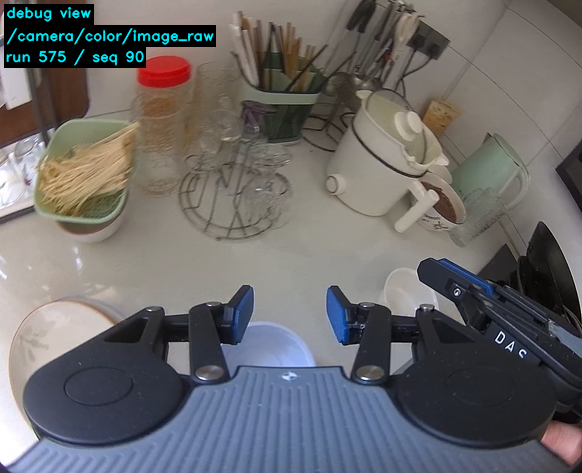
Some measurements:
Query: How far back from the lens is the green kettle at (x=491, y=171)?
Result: That's 0.573 m.
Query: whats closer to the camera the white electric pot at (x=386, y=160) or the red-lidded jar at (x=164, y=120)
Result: The red-lidded jar is in front.
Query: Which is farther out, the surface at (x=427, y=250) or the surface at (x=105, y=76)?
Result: The surface at (x=427, y=250), I'd say.
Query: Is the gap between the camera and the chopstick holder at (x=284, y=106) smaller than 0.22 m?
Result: Nope
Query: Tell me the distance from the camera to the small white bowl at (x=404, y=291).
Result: Estimated at 0.447 m.
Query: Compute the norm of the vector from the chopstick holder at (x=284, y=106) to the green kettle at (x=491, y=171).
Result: That's roughly 0.563 m.
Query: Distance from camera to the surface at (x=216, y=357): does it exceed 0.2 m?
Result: Nope
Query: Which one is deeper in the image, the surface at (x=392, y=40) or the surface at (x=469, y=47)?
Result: It would be the surface at (x=469, y=47).
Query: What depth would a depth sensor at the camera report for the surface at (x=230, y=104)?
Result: Depth: 0.401 m.
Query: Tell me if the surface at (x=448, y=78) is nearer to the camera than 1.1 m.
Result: Yep
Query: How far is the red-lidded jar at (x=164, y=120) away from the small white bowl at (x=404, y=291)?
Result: I get 0.471 m.
